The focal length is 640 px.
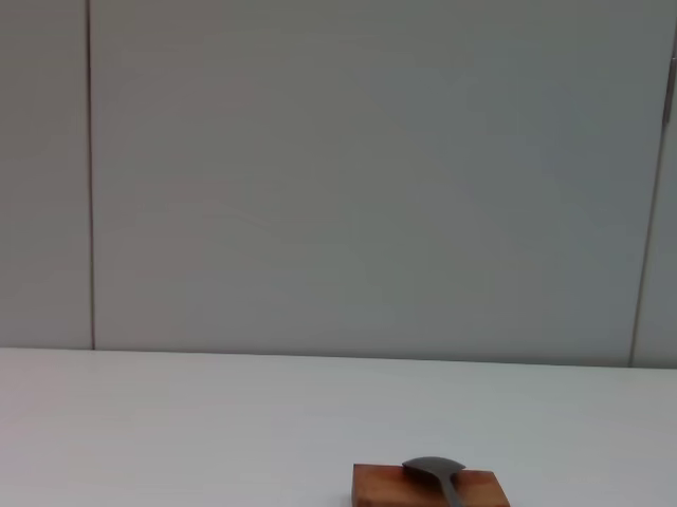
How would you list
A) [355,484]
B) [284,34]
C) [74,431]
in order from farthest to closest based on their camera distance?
[284,34]
[74,431]
[355,484]

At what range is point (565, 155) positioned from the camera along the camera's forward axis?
1.512 feet

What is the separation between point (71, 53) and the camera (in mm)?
421

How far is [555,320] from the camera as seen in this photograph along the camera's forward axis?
0.483m

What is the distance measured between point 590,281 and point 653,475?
0.187 m

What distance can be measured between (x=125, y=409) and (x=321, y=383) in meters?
0.121

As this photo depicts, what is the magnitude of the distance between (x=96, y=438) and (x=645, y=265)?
392mm

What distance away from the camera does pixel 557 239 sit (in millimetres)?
472

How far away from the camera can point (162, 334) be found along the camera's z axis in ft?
1.511

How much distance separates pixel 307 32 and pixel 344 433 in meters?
0.260

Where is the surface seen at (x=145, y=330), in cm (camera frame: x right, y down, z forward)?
(-13.2, 5.3, 45.9)

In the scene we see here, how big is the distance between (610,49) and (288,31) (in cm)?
22.2

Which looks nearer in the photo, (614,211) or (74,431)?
(74,431)

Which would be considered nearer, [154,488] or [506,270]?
[154,488]

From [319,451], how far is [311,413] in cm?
4.7

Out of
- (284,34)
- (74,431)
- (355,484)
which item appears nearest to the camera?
(355,484)

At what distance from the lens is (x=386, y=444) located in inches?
13.23

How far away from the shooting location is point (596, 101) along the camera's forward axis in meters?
0.455

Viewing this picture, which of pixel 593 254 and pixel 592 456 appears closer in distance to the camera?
pixel 592 456

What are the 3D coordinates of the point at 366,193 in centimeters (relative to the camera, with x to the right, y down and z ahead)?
(2.5, -4.4, 45.5)

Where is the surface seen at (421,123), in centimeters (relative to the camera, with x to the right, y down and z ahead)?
(6.2, -9.3, 44.8)

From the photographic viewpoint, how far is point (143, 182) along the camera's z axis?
0.441m

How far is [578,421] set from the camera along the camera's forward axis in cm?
38.0
